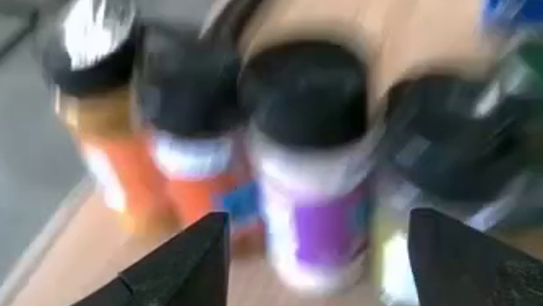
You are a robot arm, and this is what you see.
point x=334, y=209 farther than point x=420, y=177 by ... 29 millimeters.
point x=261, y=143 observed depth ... 173 millimeters.
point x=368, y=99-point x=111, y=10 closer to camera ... Point x=368, y=99.
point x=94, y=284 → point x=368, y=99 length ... 165 millimeters.
